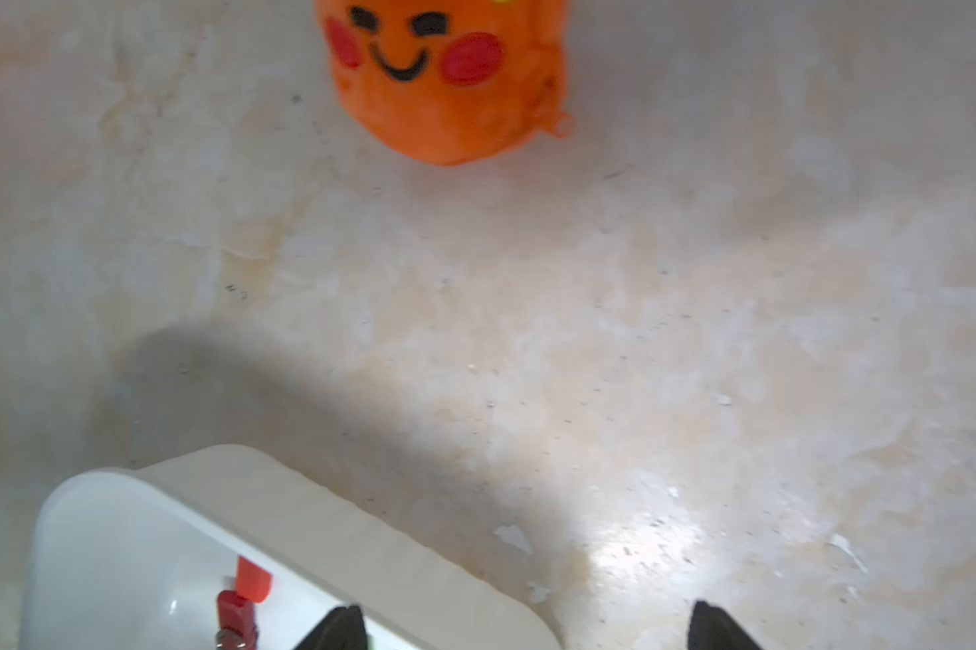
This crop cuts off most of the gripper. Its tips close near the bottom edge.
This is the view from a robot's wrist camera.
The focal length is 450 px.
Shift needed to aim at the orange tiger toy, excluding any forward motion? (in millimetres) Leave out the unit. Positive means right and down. -20, -108
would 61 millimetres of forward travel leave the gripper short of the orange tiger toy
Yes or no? yes
